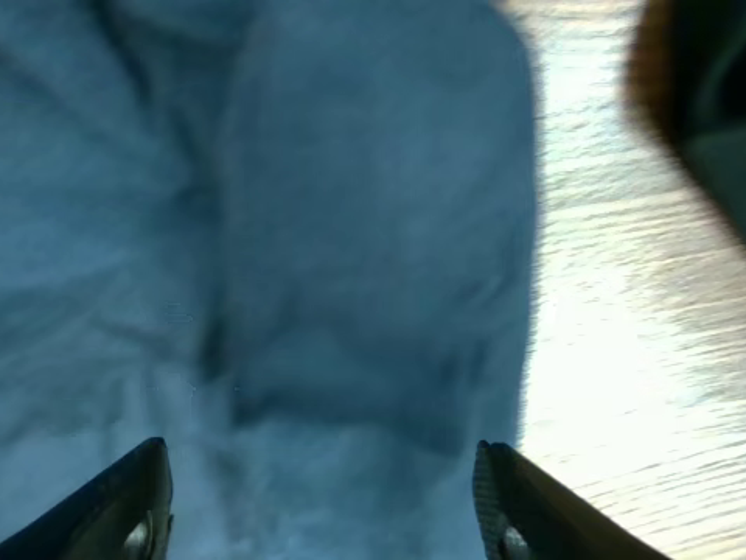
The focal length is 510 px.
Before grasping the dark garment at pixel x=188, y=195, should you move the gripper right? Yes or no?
No.
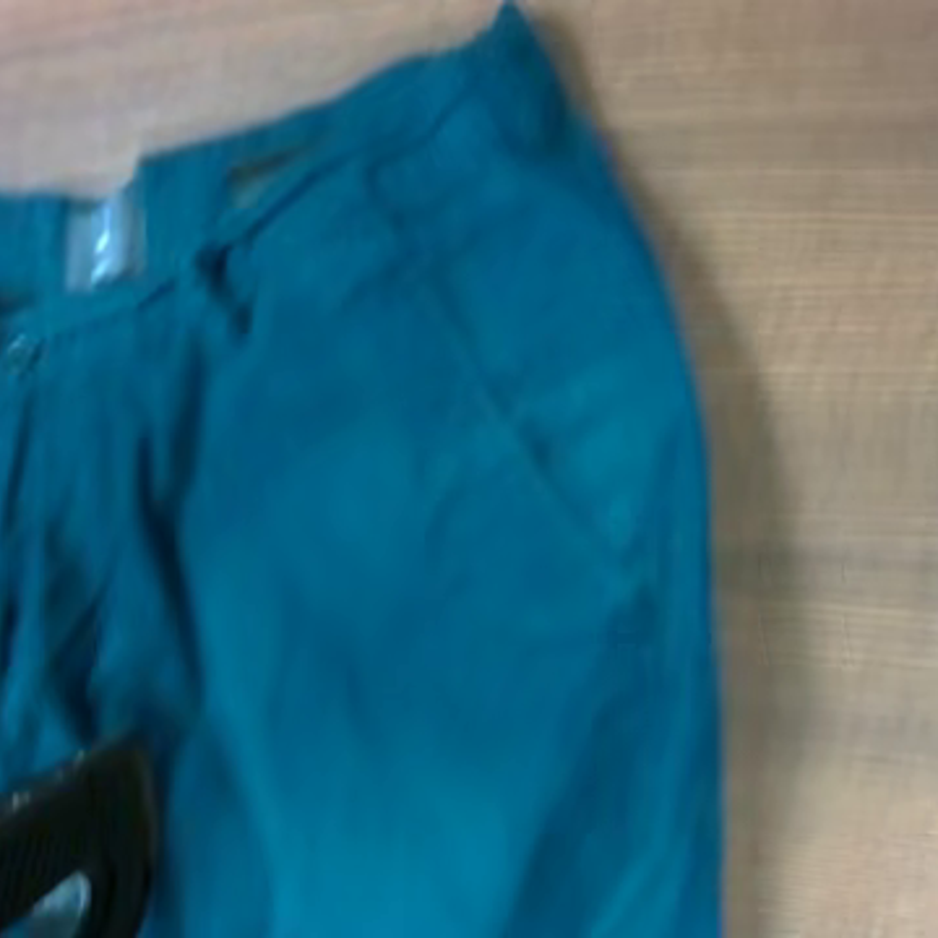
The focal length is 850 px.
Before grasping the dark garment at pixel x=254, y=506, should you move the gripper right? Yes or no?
No.
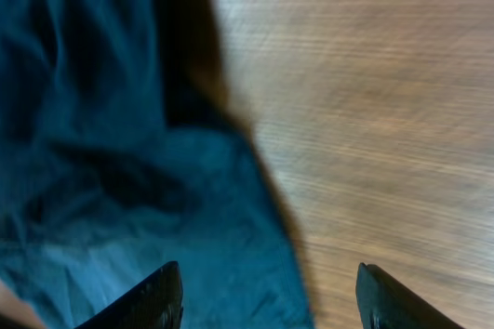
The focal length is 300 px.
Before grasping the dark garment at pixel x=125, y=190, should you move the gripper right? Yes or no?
No.
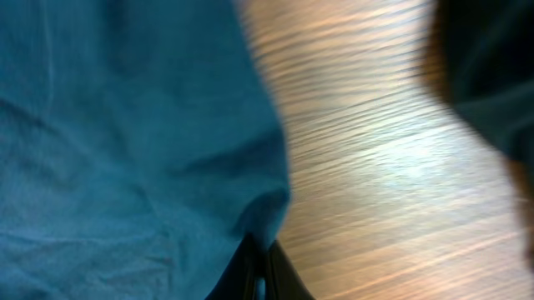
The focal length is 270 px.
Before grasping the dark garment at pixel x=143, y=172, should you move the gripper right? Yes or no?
No.
